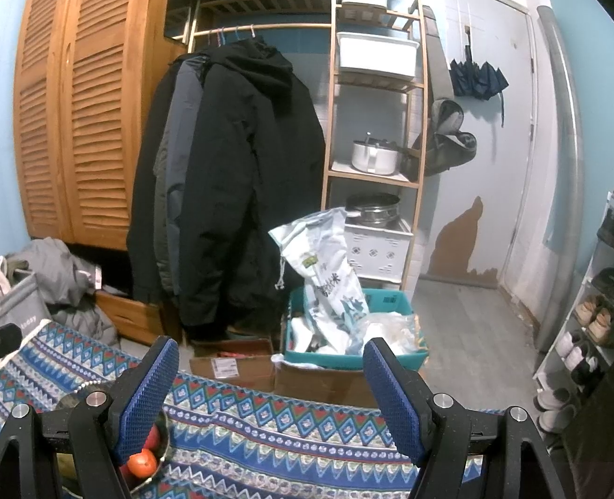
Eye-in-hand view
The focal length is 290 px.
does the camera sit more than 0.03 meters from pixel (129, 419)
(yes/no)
yes

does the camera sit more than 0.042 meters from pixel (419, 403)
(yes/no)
yes

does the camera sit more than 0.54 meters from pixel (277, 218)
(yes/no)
yes

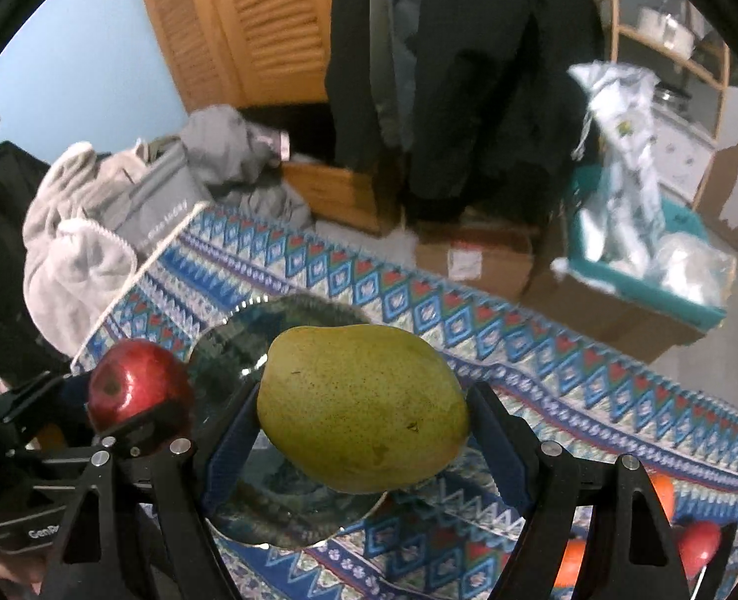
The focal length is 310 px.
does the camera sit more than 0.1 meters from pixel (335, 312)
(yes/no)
yes

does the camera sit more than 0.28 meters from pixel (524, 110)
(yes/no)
yes

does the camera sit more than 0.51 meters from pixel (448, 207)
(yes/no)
yes

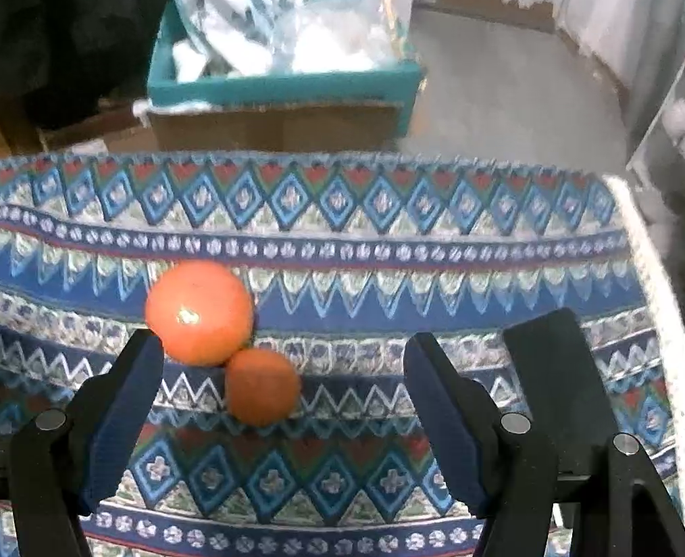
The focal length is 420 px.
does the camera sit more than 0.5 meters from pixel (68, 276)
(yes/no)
no

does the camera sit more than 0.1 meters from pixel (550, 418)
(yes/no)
yes

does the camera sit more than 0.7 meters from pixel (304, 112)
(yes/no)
no

